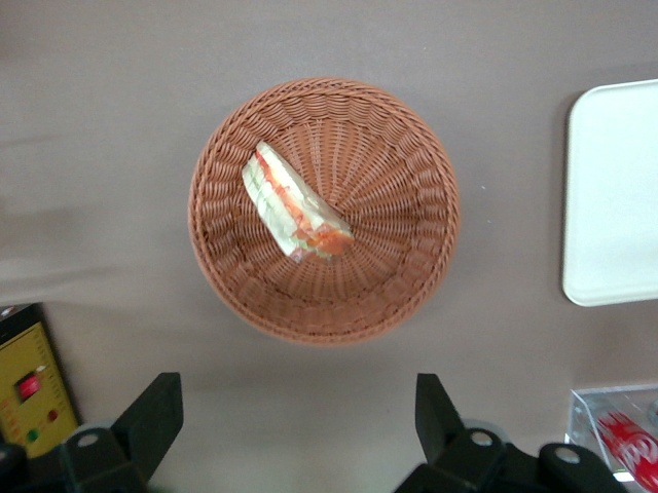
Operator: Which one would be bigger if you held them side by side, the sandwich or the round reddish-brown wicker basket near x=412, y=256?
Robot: The round reddish-brown wicker basket.
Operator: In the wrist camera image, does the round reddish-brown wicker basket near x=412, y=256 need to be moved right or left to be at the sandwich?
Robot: Left.
